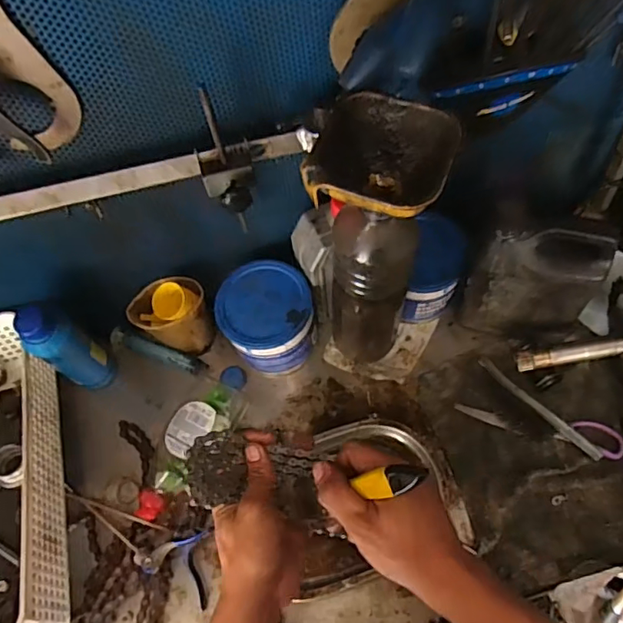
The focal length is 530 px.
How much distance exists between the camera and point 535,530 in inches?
20.81

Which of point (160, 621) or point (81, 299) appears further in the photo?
point (81, 299)

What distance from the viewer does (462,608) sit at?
0.346m

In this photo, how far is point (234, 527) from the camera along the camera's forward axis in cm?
41.7

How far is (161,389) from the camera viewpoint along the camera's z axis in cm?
65.6

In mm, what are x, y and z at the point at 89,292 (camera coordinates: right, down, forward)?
(-250, -20, 632)

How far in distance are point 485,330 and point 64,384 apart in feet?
1.652

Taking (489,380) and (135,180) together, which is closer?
(135,180)

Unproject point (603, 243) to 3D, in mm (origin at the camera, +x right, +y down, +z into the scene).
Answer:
(273, -63, 482)

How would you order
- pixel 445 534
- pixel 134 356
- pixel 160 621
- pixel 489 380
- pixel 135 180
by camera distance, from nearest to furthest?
1. pixel 445 534
2. pixel 135 180
3. pixel 160 621
4. pixel 489 380
5. pixel 134 356

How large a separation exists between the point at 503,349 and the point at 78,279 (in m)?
0.495

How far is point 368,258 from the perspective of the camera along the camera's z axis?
0.452m

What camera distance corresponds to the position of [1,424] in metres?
0.602

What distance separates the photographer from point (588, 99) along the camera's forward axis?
54.6 centimetres

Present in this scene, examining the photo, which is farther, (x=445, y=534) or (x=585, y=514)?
(x=585, y=514)

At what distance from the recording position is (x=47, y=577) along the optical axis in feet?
1.552

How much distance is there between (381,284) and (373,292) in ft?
0.057

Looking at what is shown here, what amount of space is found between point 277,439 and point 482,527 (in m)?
0.242

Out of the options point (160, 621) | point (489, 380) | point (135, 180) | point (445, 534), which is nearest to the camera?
point (445, 534)

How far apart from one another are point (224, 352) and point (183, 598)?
0.279 m

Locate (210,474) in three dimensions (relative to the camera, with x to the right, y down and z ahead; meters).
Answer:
(-0.084, 0.136, 0.440)

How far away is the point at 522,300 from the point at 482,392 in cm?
11.7

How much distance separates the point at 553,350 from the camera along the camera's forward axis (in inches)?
21.94
